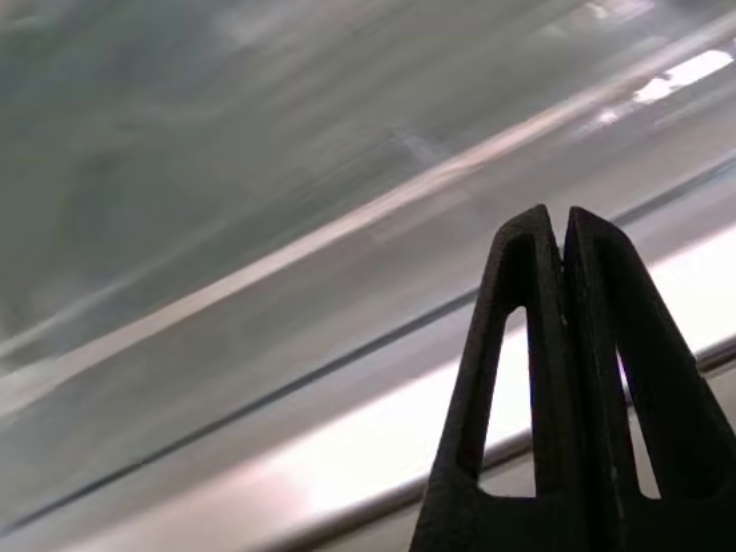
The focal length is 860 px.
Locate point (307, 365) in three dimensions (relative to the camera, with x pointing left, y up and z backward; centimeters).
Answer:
(2.1, -3.2, -32.1)

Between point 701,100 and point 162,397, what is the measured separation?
0.218 metres

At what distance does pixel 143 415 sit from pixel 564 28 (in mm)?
214

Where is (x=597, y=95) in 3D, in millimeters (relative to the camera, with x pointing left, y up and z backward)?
(-65, 51, -240)

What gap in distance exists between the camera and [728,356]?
28.8 centimetres

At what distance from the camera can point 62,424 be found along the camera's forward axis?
0.346 m

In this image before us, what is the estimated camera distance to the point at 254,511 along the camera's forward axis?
1.112 feet

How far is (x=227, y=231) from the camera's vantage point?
0.286m

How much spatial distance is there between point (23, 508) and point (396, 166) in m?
0.223

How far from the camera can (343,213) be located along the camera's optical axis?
0.902 ft

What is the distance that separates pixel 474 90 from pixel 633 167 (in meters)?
0.054

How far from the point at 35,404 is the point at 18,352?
26mm

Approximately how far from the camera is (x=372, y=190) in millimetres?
267

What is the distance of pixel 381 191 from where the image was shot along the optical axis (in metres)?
0.267

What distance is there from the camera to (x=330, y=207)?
0.903 feet

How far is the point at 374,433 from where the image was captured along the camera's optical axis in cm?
31.0

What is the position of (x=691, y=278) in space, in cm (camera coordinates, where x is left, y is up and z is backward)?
(-10.2, -0.1, -26.4)

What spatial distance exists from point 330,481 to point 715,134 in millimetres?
184
